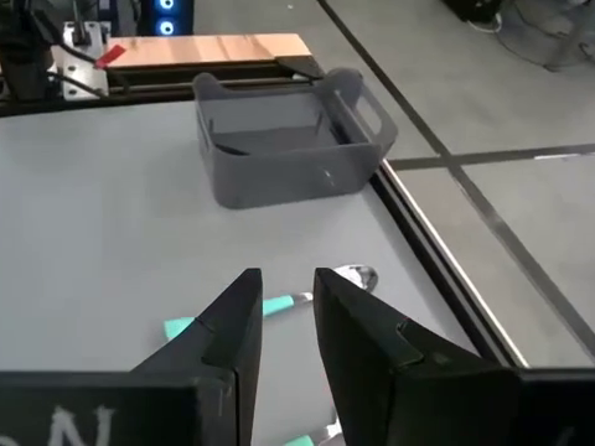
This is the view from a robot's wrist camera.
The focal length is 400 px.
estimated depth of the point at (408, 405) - 6.1 centimeters
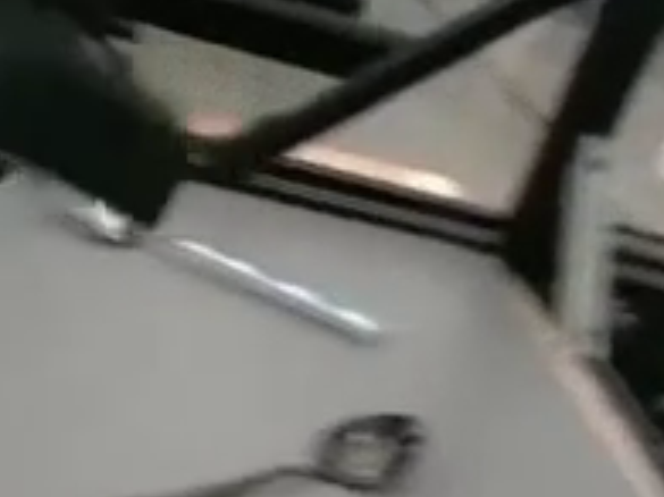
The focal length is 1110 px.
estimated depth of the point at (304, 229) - 72.6 centimeters
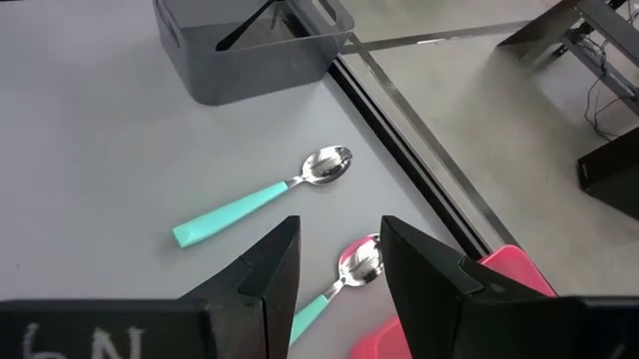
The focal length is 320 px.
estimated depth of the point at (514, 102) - 217.3 centimeters
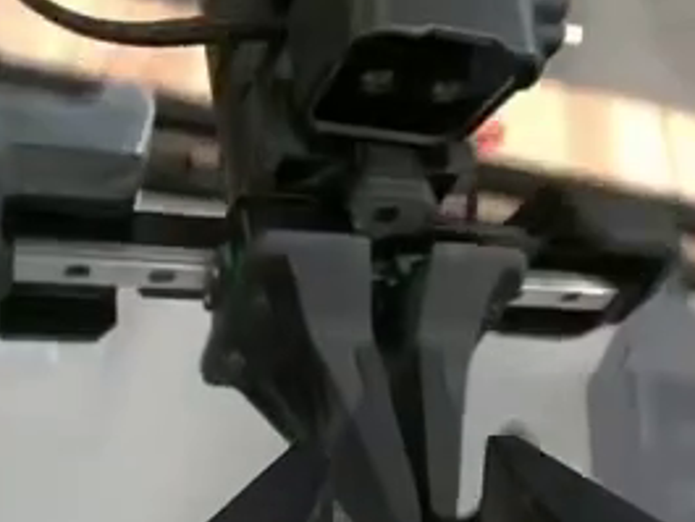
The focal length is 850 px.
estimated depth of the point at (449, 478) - 18.7 centimeters
